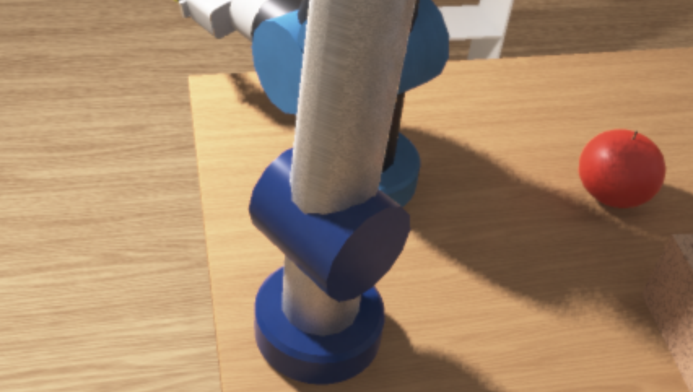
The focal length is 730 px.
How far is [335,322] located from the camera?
0.56m

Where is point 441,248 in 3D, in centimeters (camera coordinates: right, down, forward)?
(8.7, 4.7, 69.8)

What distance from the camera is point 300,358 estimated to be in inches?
21.83

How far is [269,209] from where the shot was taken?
0.51 m

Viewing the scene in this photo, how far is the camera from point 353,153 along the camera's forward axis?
453 mm

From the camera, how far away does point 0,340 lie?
1.43 m

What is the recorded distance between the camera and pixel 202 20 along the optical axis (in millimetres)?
767

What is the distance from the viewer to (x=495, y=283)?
67.1cm

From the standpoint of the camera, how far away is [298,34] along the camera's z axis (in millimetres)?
646

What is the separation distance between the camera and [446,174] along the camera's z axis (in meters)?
0.78
